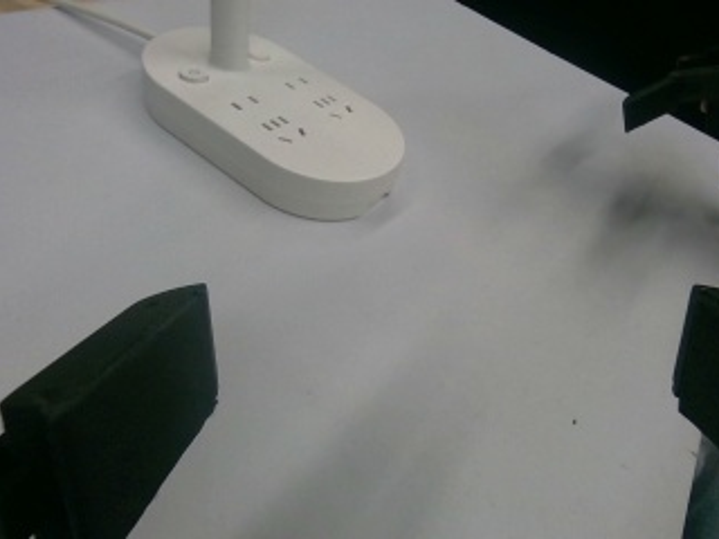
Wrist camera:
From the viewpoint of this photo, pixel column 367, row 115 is 31.1 centimeters away.
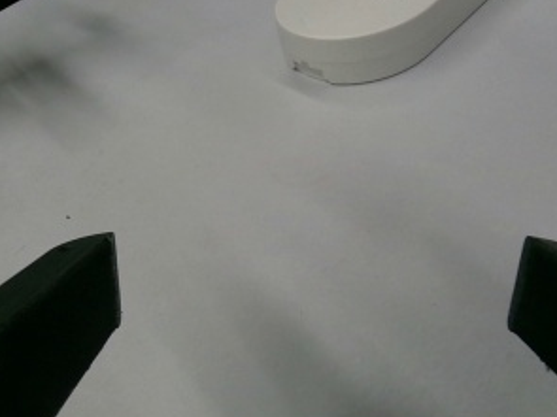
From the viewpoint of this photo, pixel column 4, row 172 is 27.5 centimeters away.
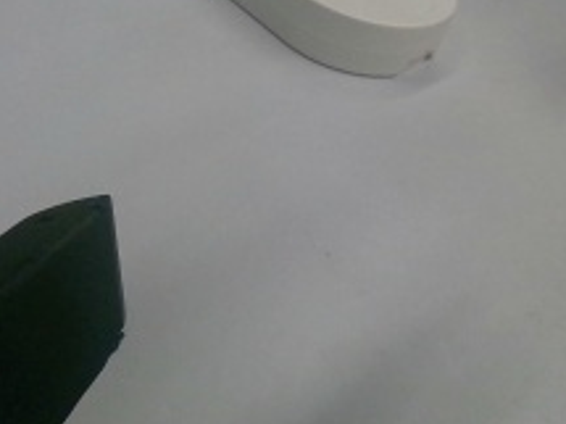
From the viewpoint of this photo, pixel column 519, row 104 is 28.7 centimeters away.
